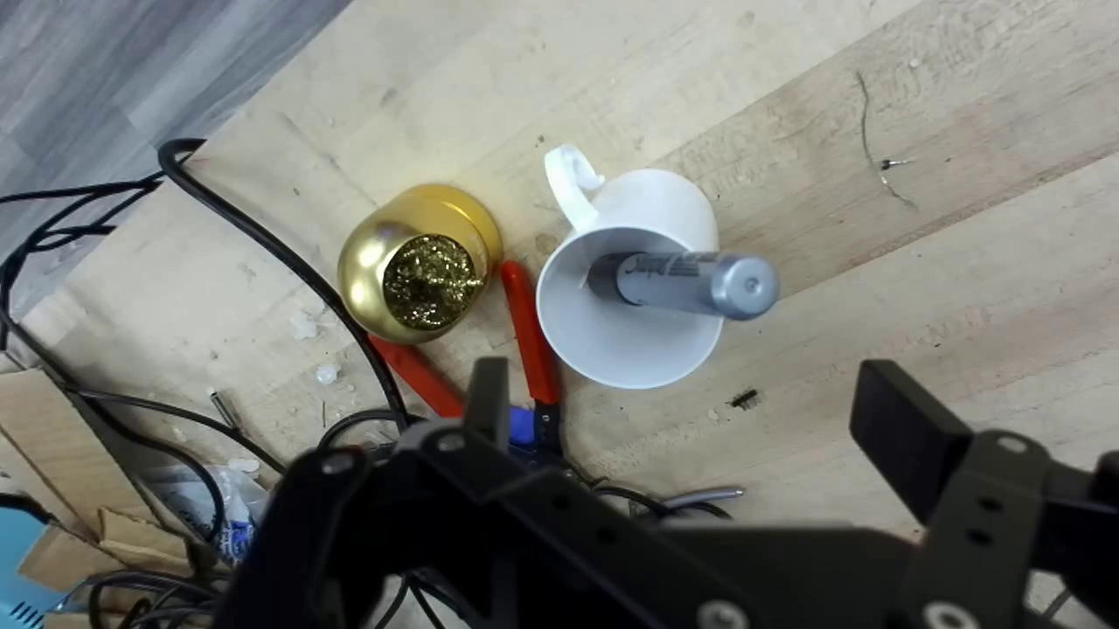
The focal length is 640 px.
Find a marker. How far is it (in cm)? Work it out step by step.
Pixel: (691, 281)
Edges: (679, 311), (688, 251)
Apparent size = √((688 - 679)² + (311 - 251)²) = 61 px
True size ≈ 2.0 cm
Distance from the camera = focal length × true size / apparent size = 640 × 2.0 / 61 = 21.0 cm
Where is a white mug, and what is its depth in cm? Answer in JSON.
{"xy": [631, 349], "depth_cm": 26.4}
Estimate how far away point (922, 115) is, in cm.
27.1
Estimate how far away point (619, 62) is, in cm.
28.4
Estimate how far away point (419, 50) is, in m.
0.297
